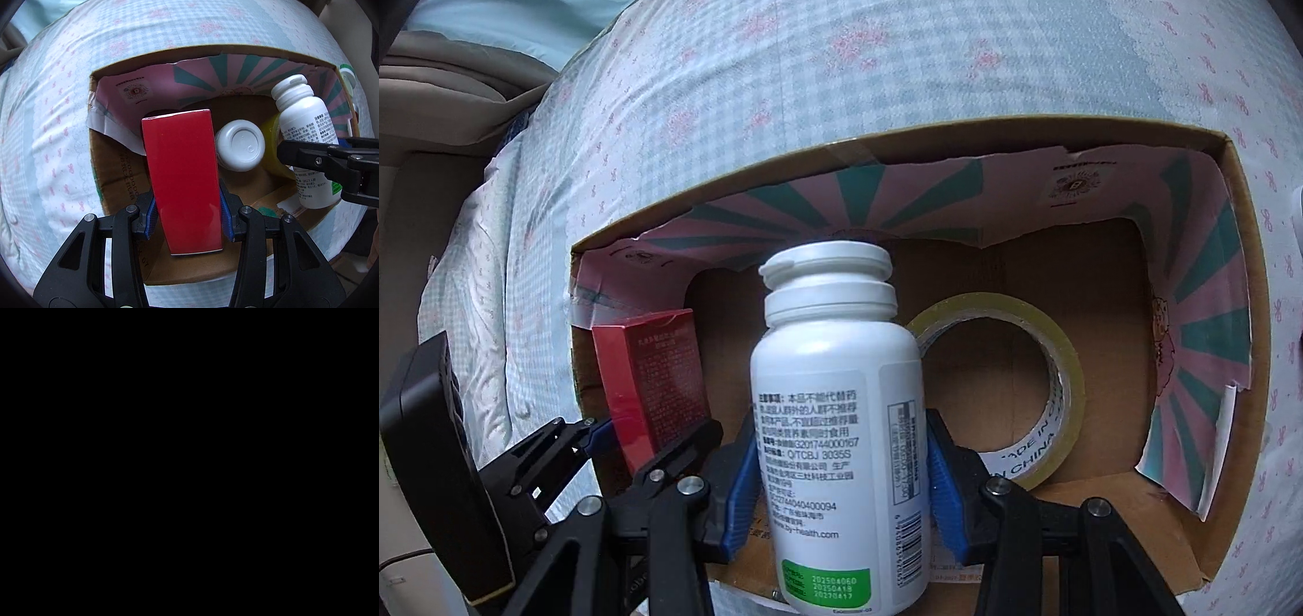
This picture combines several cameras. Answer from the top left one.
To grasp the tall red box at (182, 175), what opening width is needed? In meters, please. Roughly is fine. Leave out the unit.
0.04

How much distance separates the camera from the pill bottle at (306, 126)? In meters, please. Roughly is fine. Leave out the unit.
0.08

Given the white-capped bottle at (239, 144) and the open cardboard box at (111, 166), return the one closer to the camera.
open cardboard box

